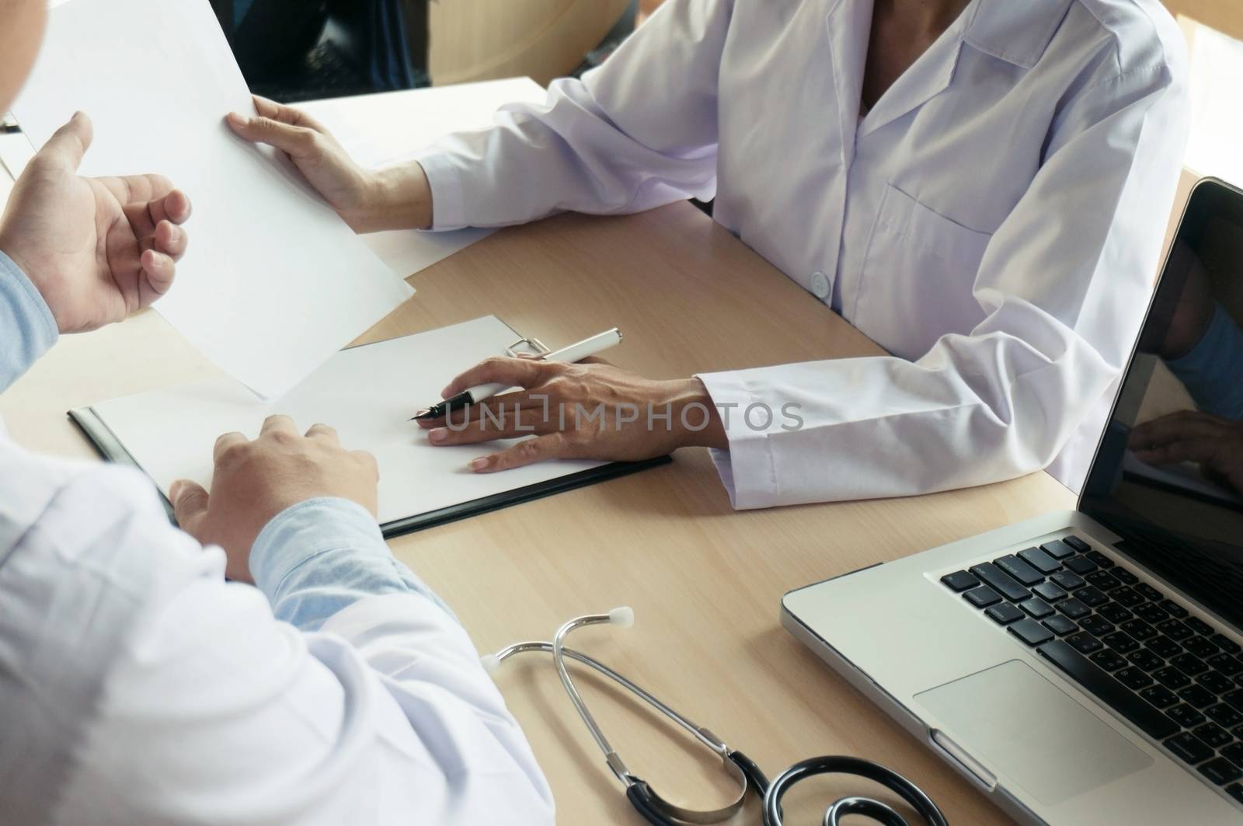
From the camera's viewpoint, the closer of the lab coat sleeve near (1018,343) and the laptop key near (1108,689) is the laptop key.
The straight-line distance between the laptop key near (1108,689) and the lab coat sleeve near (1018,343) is 292 mm.
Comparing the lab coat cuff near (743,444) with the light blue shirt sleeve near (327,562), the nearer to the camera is the light blue shirt sleeve.
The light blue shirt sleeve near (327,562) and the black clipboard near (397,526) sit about 145 mm from each other.
